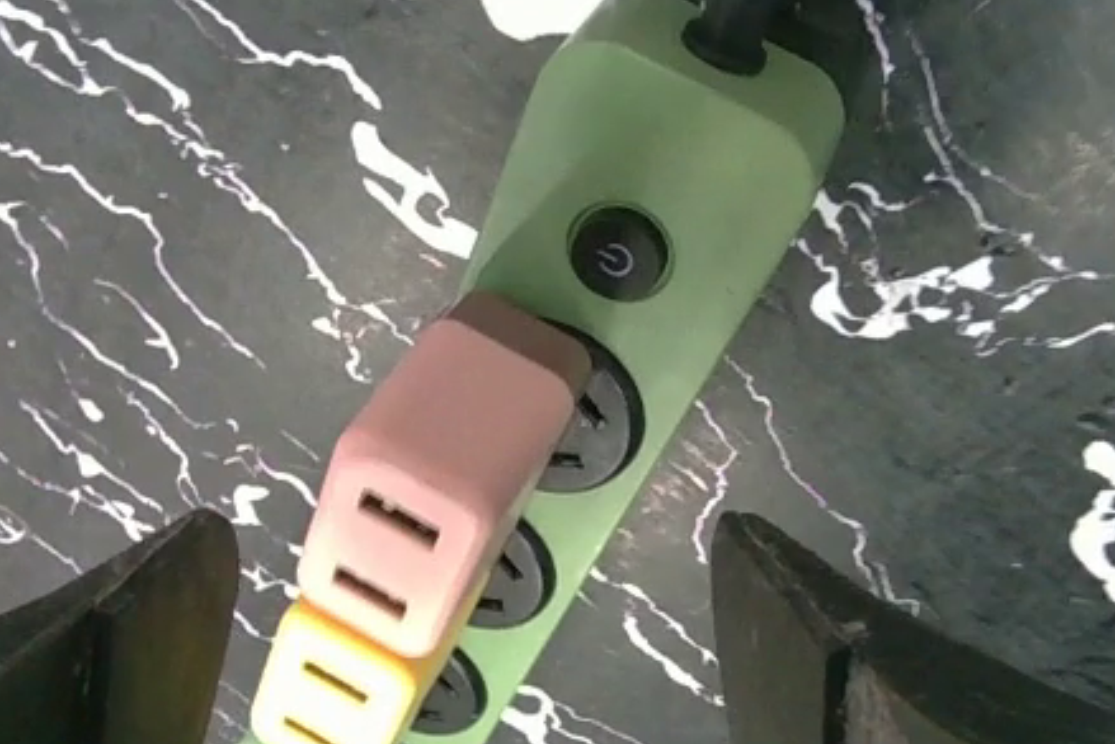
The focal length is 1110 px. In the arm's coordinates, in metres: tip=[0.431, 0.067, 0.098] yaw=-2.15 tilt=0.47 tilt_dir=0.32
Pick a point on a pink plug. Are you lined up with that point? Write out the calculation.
Pink plug: at (445, 448)
Where the gripper would land: (490, 502)
Offset right in the image ≈ -0.007 m
Offset up in the image ≈ 0.007 m
Image right, in the arm's axes = (cos(yaw), sin(yaw)) = (cos(-2.15), sin(-2.15)) = (-0.547, -0.837)
Image up, in the arm's axes = (-sin(yaw), cos(yaw)) = (0.837, -0.547)
Move = offset right × image right + offset up × image up = -0.007 × (-0.547, -0.837) + 0.007 × (0.837, -0.547) = (0.010, 0.002) m
New position = tip + move = (0.431, 0.067) + (0.010, 0.002) = (0.441, 0.069) m
Distance to move = √(0.010² + 0.002²) = 0.010 m
Lined up (within 0.02 m)? 0.010 < 0.02, so yes
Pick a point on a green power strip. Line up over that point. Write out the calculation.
Green power strip: at (676, 140)
Where the gripper would land: (490, 502)
Offset right in the image ≈ 0.013 m
Offset up in the image ≈ 0.041 m
Image right, in the arm's axes = (cos(yaw), sin(yaw)) = (cos(-2.15), sin(-2.15)) = (-0.547, -0.837)
Image up, in the arm's axes = (-sin(yaw), cos(yaw)) = (0.837, -0.547)
Move = offset right × image right + offset up × image up = 0.013 × (-0.547, -0.837) + 0.041 × (0.837, -0.547) = (0.027, -0.033) m
New position = tip + move = (0.431, 0.067) + (0.027, -0.033) = (0.458, 0.034) m
Distance to move = √(0.027² + (-0.033)²) = 0.043 m
Lined up before the move (within 0.02 m)? 0.043 ≥ 0.02, so no
